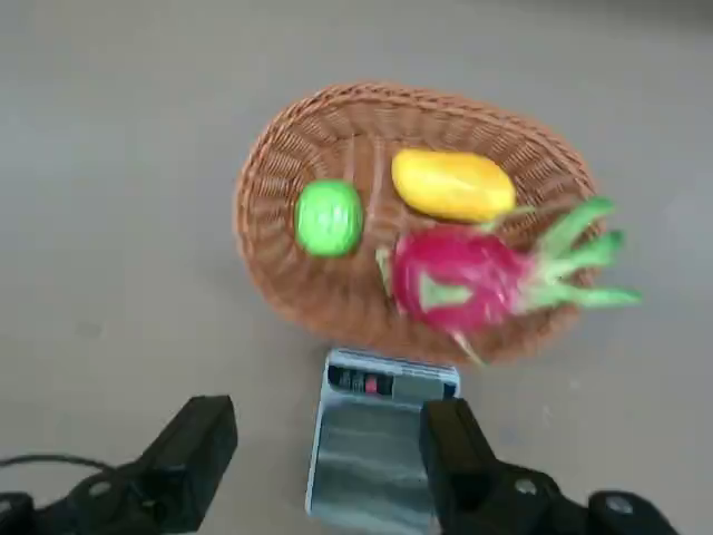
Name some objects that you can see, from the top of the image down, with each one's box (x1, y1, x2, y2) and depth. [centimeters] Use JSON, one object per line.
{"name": "brown wicker basket", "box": [235, 82, 595, 363], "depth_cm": 43.2}
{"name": "yellow mango", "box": [392, 148, 516, 222], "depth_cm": 39.1}
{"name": "green fruit", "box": [295, 179, 363, 256], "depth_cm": 39.2}
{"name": "pink dragon fruit", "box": [377, 197, 641, 363], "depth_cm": 34.8}
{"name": "silver rectangular device", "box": [305, 349, 460, 535], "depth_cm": 47.1}

